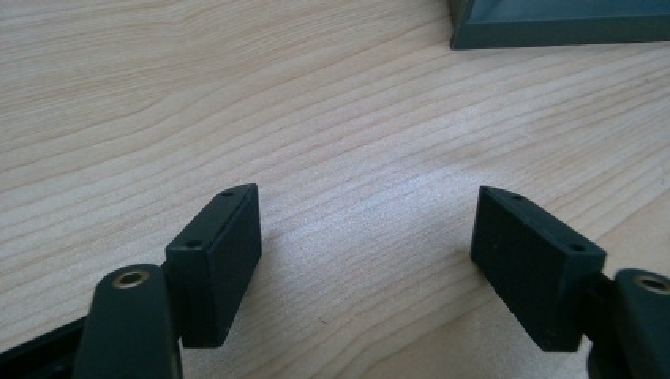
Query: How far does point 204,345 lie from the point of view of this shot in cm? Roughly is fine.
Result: roughly 7 centimeters
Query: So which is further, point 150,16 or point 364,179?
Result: point 150,16
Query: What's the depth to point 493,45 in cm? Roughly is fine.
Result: roughly 15 centimeters
